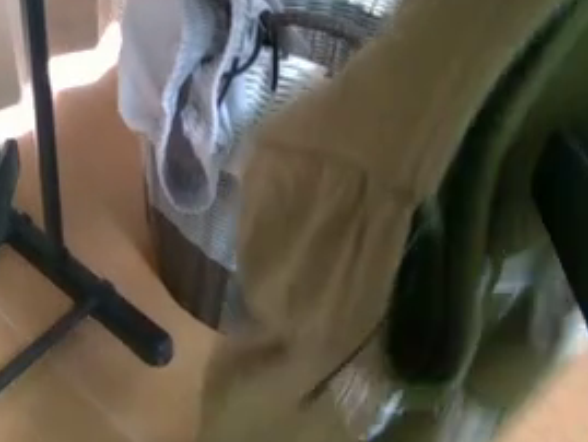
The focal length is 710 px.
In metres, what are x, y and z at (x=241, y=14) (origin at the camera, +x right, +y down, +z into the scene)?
(-0.038, -0.145, 0.489)

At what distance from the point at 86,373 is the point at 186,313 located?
0.502ft

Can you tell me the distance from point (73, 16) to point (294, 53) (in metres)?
0.617

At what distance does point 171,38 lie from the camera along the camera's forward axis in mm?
522

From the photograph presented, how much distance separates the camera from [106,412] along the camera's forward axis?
0.832 metres

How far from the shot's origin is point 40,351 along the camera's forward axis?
0.850m

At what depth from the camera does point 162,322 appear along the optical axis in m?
0.922

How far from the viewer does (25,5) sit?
606 millimetres

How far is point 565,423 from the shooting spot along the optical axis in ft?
3.323

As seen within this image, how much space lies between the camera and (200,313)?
0.919m

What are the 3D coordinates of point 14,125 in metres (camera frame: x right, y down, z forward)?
(-0.433, -0.147, 1.051)

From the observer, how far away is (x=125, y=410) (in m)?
0.840

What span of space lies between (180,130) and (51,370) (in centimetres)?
42.5

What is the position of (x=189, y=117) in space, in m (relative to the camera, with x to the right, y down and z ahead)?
(-0.085, -0.083, 0.559)

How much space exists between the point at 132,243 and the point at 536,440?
604 mm

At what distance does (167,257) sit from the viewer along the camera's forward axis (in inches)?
35.70
